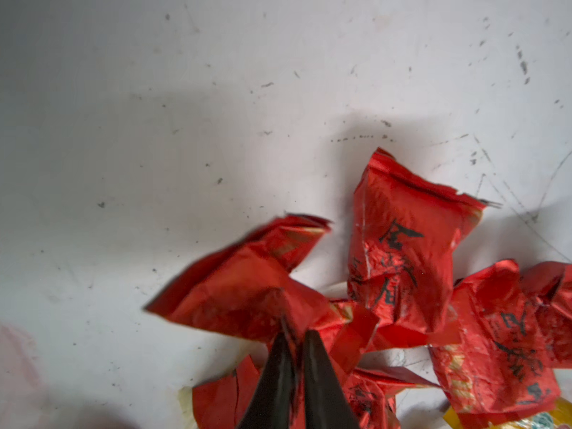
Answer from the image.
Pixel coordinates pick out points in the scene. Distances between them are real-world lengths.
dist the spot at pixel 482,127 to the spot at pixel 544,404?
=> Straight-line distance, the spot at pixel 482,127 to the spot at pixel 544,404: 14.3cm.
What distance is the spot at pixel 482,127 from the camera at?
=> The camera is separated from the spot at pixel 482,127 by 12.4cm.
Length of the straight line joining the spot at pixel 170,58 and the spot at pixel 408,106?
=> The straight-line distance between the spot at pixel 170,58 and the spot at pixel 408,106 is 10.8cm.
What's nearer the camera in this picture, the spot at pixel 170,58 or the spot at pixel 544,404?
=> In this photo, of the spot at pixel 170,58 and the spot at pixel 544,404, the one closer to the camera is the spot at pixel 170,58.
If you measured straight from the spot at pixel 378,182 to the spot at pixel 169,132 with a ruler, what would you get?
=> The distance separating the spot at pixel 378,182 and the spot at pixel 169,132 is roughly 9.0cm.
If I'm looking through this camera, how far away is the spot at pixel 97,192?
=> Looking through the camera, the spot at pixel 97,192 is about 10.6cm away.
